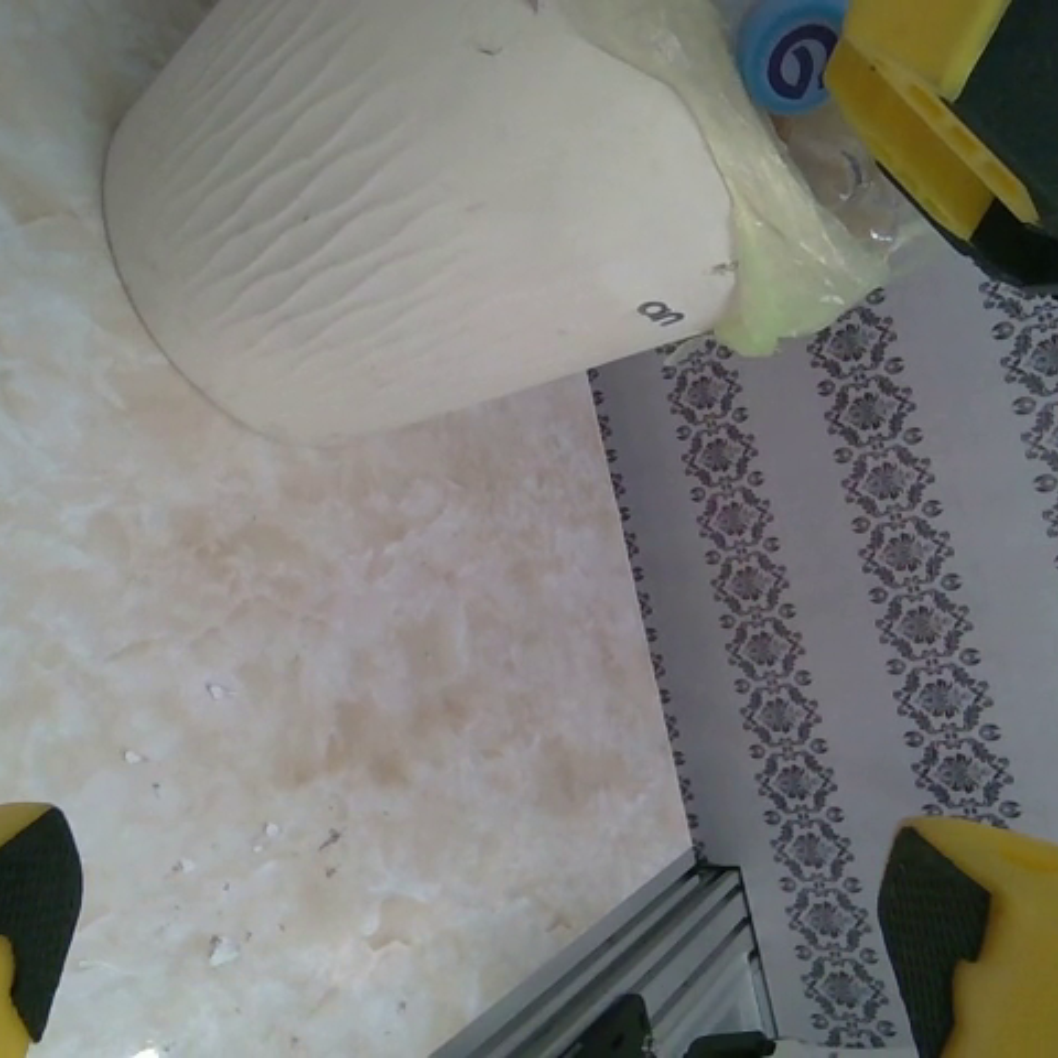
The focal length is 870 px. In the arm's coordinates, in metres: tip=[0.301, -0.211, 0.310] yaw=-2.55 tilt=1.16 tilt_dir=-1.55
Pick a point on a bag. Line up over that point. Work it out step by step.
Bag: pixel (776, 241)
Where the gripper would land: left of the picture
Gap right in the picture ≈ 0.146 m
Gap up in the picture ≈ 0.191 m
Picture right, in the arm's axes = (cos(yaw), sin(yaw)) = (cos(-2.55), sin(-2.55)) = (-0.830, -0.558)
Picture up, in the arm's axes = (-sin(yaw), cos(yaw)) = (0.558, -0.830)
Move = gap right × picture right + gap up × picture up = 0.146 × (-0.830, -0.558) + 0.191 × (0.558, -0.830) = (-0.015, -0.240) m
Goal = tip + move = (0.301, -0.211) + (-0.015, -0.240) = (0.286, -0.451) m
Length of the move = √((-0.015)² + (-0.240)²) = 0.240 m
Lined up before the move (within 0.02 m)? 0.240 ≥ 0.02, so no
